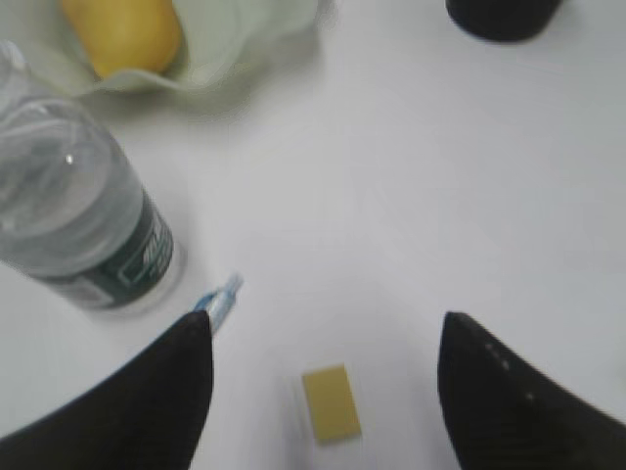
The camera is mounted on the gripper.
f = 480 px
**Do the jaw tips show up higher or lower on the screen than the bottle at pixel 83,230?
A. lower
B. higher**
A.

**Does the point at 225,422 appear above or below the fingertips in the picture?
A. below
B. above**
A.

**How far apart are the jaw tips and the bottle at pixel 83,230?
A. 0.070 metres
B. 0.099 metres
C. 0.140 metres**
B.

